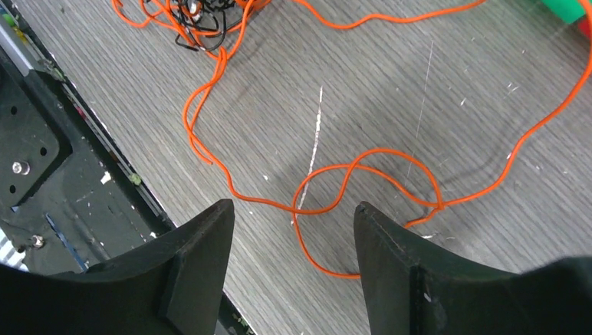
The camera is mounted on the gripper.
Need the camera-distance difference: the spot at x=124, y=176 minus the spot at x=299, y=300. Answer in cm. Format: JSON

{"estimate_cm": 3.5}

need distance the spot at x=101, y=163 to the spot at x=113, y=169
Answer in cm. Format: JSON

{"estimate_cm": 0.9}

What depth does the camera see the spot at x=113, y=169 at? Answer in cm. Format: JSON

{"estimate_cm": 22.7}

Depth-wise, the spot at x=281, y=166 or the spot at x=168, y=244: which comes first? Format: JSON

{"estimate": "spot at x=168, y=244"}

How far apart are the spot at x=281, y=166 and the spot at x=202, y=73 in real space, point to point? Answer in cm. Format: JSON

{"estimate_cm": 7.7}

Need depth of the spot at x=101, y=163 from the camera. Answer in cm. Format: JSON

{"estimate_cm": 22.8}

